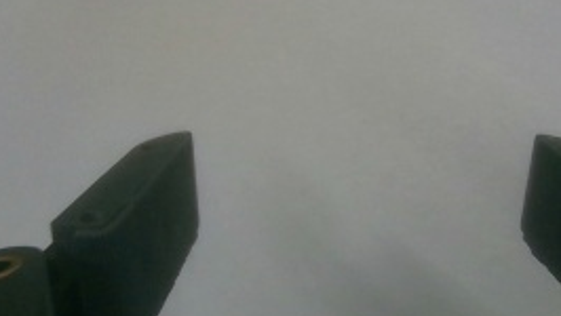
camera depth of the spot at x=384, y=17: 21.5 centimetres.
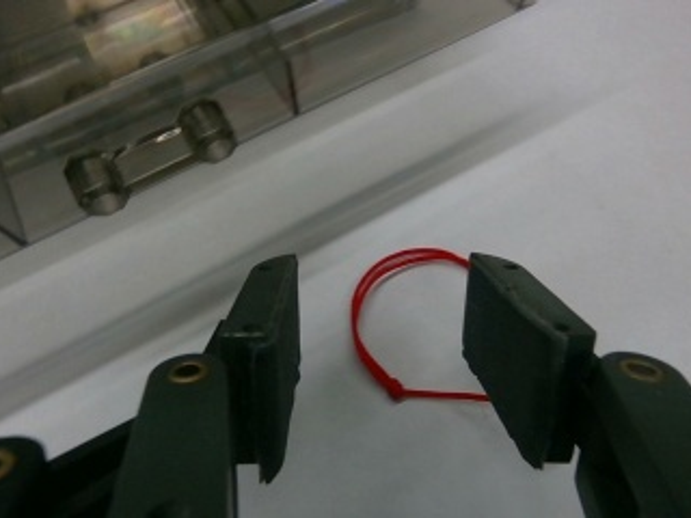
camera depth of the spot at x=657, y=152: 15.3 centimetres.
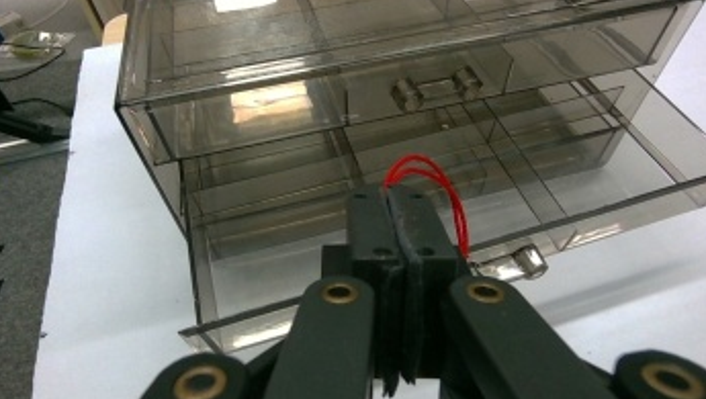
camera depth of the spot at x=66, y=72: 150.9 centimetres.
